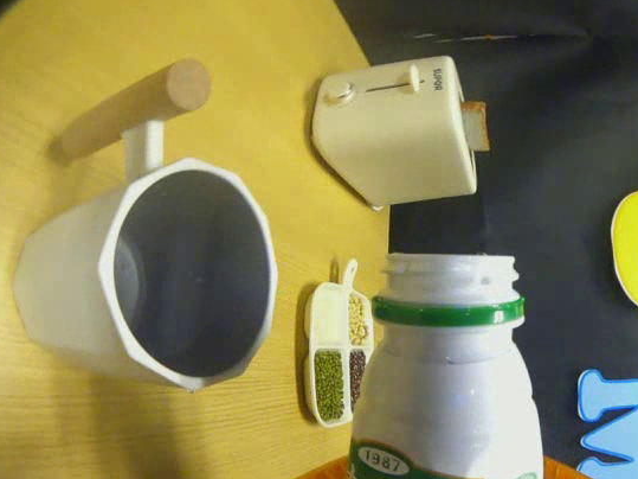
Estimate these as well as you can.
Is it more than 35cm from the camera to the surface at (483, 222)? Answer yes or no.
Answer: yes
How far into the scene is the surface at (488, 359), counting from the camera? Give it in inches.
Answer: ~3.2in
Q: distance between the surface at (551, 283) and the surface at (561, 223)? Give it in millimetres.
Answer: ~153mm
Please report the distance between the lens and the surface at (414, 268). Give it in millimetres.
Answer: ~90mm
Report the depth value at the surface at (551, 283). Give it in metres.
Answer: ~0.638m
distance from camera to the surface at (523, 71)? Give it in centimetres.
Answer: ~86.4cm
